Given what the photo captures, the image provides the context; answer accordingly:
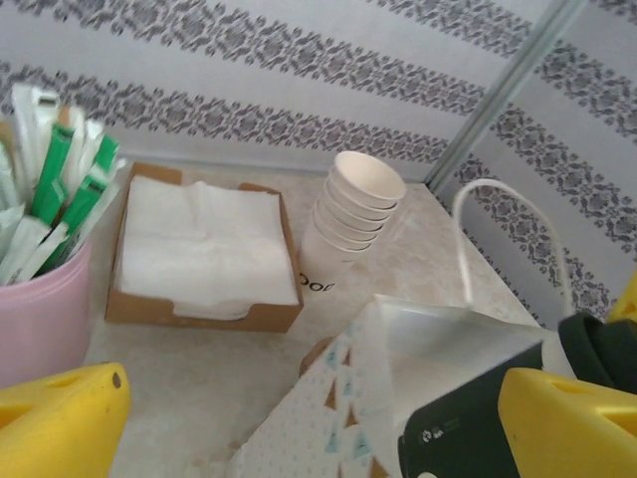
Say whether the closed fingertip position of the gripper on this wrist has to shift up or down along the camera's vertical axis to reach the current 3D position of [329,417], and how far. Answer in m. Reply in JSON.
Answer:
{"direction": "down", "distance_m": 0.051}

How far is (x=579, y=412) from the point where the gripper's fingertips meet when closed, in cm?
5.3

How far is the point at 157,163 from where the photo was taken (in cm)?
62.8

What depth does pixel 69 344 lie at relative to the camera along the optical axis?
326 millimetres

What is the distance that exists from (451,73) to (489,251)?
389 millimetres

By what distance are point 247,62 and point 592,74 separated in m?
0.608

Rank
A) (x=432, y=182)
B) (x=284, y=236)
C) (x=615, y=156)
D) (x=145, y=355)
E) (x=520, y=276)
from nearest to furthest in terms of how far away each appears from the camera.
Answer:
(x=145, y=355) < (x=284, y=236) < (x=615, y=156) < (x=520, y=276) < (x=432, y=182)

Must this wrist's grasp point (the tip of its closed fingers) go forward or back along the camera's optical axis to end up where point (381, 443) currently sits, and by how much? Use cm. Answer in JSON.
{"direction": "forward", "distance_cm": 5.2}

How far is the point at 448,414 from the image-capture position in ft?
0.582

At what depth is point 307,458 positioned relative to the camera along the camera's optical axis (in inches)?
7.96

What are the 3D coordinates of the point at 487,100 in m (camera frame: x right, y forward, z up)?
(0.379, 0.839, 0.307)

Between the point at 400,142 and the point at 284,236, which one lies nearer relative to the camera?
the point at 284,236

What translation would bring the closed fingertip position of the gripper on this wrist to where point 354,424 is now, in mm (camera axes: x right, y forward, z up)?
(17, 72, -43)

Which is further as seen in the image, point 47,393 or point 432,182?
point 432,182

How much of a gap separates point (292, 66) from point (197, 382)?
1.584 feet

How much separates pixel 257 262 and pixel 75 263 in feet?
0.765

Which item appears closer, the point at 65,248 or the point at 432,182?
the point at 65,248

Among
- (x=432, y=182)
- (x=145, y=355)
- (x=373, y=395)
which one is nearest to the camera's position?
(x=373, y=395)

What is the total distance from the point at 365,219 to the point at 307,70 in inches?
12.88

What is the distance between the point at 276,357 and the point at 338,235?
0.159 meters

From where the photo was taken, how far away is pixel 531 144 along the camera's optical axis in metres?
0.785

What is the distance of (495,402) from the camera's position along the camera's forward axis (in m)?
0.161

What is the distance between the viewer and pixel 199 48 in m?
0.541

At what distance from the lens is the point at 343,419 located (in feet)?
0.579

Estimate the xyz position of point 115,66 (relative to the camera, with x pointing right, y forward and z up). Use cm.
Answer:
(-26.0, 51.5, 23.4)

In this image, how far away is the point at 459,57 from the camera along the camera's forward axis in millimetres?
731

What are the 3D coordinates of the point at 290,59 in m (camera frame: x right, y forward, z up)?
(-0.034, 0.607, 0.285)
